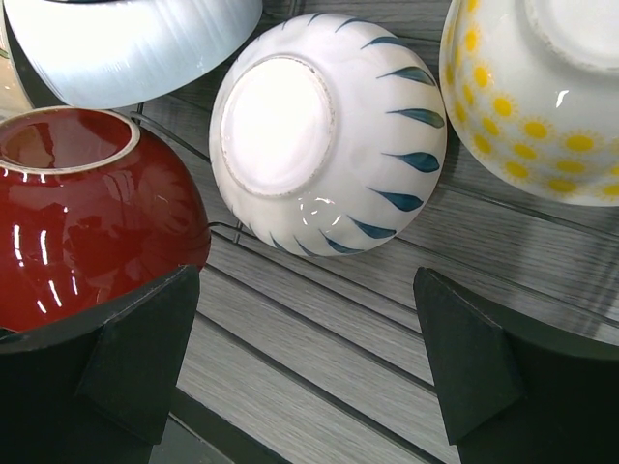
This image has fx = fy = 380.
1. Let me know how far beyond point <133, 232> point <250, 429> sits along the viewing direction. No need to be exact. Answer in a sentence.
From the camera, point <250, 429> is more distant than point <133, 232> by 5 in.
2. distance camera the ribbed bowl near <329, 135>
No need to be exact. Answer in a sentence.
Judging by eye, the ribbed bowl near <329, 135> is 5 in from the camera.
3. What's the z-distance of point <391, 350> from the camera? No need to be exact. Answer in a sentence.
In this image, the depth of point <391, 350> is roughly 8 in.
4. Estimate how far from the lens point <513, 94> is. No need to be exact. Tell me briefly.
The distance between the lens and point <513, 94> is 4 in.
